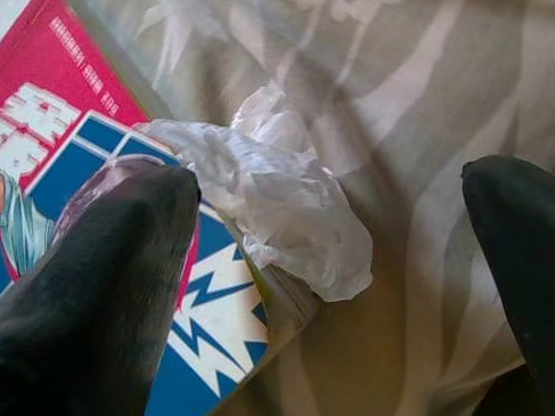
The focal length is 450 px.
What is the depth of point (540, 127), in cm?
12.8
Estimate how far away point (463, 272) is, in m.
0.131
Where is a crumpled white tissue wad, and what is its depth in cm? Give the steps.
Location: (278, 193)
Edges: (232, 225), (316, 153)
Size in the image = √((316 − 232)² + (225 − 153)²) = 111 px
Physical size ≈ 3.2 cm
Distance from the camera = focal length × physical size ÷ size in the image = 450 × 3.2 ÷ 111 = 13.0 cm
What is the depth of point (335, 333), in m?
0.137
